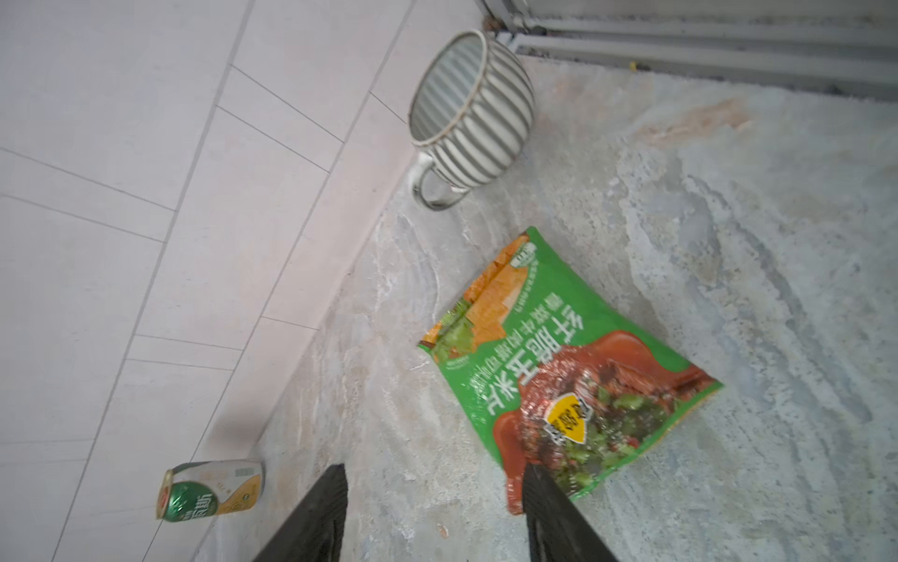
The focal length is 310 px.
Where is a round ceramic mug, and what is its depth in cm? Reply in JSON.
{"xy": [490, 131], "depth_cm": 23.8}
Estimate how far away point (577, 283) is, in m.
0.191
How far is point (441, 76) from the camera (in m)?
0.270
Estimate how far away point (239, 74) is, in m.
0.296
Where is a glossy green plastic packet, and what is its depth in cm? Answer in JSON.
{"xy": [559, 359], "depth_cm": 18.2}
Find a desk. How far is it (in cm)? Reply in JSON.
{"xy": [728, 244], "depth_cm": 17.0}
